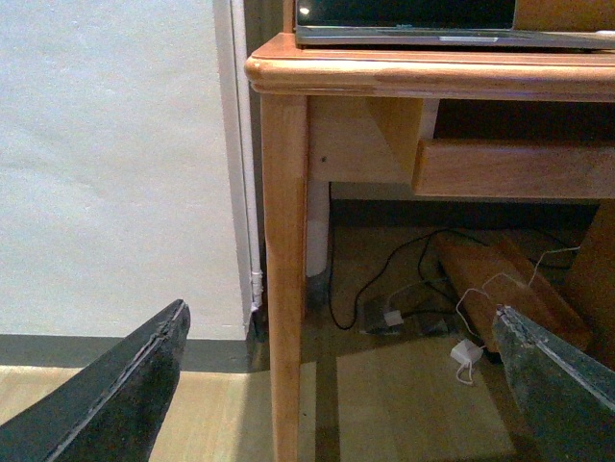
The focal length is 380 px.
1. Which has the larger depth value, the small white adapter at pixel x=466, y=353 or the point at pixel x=285, y=279?
It's the small white adapter.
2. The spot at x=172, y=287 is it farther from camera than the spot at x=337, y=354? Reply YES or NO.
NO
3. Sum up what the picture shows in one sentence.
The picture shows a gripper's view of a wooden desk with cables on the floor beneath it and a white panel to the left.
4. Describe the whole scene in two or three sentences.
A wooden desk with a dark-screened device on top stands beside a white panel. Under the desk, black and white cables and small white plugs or adapters lie on the floor near a flat brown wooden piece. Two dark, ribbed gripper fingers reach in from the lower corners.
5. how far away is the spot at x=138, y=42 from the camera in this shot
(Unit: metres) Round it.
The spot at x=138, y=42 sits about 0.56 metres away.
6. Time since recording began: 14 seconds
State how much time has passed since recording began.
14 seconds
7. Could you estimate how far the spot at x=545, y=432 is from the camera in metres? Round it.
The spot at x=545, y=432 sits about 0.08 metres away.
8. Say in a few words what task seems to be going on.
Unclear; the gripper is facing a desk
